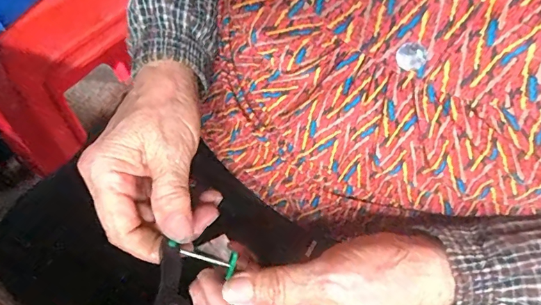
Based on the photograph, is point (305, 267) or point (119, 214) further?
point (119, 214)

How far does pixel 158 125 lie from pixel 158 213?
0.05 meters

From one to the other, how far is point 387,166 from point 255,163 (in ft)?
0.33

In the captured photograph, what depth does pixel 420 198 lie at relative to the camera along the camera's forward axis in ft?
0.85

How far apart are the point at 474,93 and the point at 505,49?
0.072ft

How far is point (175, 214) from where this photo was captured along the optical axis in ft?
0.76

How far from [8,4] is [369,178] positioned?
0.42 metres

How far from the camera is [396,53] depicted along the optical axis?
0.19 metres

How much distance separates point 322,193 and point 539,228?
0.13 meters

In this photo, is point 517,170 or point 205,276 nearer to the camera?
point 517,170

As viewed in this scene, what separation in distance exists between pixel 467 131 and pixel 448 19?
0.174ft

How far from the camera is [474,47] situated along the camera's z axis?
18.0 centimetres

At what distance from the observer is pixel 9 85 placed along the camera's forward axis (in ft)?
1.62

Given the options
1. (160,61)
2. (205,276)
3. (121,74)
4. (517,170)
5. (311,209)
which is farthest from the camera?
(121,74)

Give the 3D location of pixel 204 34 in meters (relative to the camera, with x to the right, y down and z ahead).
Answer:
(-0.046, -0.082, 0.290)

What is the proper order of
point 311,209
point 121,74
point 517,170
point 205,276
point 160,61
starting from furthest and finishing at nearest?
point 121,74 > point 311,209 > point 160,61 > point 205,276 > point 517,170

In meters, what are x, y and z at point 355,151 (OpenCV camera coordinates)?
(0.051, -0.001, 0.251)

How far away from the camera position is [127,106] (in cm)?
24.3

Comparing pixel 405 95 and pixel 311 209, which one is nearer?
pixel 405 95

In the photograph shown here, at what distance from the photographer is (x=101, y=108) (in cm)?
106.8

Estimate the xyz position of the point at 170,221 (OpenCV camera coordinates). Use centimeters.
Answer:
(-5.5, 3.8, 23.1)

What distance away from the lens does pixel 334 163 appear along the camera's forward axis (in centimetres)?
25.6

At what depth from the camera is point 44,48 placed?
507mm
